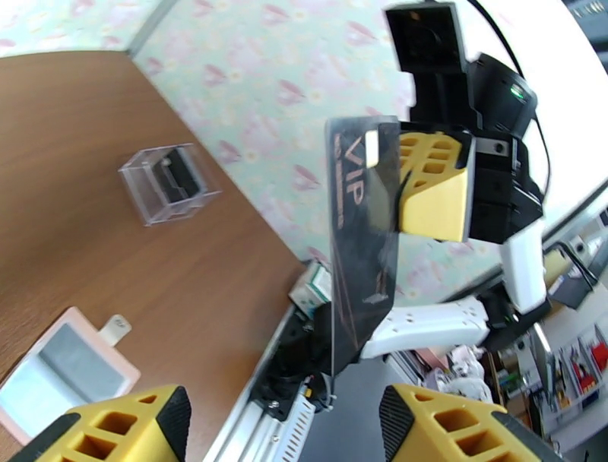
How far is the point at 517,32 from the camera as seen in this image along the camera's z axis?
0.392 m

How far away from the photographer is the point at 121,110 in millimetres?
503

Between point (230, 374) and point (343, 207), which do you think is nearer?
point (343, 207)

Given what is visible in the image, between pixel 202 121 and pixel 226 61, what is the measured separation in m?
0.157

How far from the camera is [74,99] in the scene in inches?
16.58

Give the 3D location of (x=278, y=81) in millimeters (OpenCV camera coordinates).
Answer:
(-22, -331, 610)

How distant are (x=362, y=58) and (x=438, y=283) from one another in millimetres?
526

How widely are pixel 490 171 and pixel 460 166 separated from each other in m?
0.060

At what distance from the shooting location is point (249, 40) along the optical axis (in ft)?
1.913

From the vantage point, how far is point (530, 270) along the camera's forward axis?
280 mm

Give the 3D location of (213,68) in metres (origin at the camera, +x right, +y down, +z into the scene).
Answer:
(-0.172, -0.389, 0.630)

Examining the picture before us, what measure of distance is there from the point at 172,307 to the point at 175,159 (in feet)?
0.735

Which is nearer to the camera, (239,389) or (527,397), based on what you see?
(239,389)

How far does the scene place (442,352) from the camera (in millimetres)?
764

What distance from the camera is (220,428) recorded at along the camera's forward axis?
0.322m

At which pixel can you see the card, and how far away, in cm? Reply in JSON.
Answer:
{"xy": [363, 228], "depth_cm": 9.6}

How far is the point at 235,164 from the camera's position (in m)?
0.721

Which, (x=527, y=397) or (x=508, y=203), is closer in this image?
(x=508, y=203)

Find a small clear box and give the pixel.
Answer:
(169, 182)
